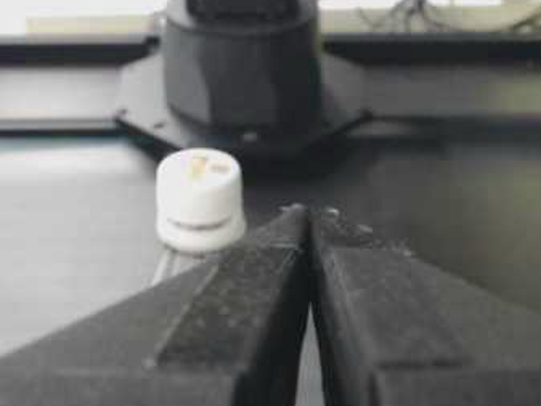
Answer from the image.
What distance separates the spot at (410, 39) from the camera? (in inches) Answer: 39.7
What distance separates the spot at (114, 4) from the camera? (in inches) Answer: 46.3
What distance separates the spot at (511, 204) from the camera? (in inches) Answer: 30.2
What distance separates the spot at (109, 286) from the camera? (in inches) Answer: 26.3
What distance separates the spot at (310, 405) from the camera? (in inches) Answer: 21.9
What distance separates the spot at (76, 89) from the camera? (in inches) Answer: 36.7
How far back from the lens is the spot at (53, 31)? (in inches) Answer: 45.3
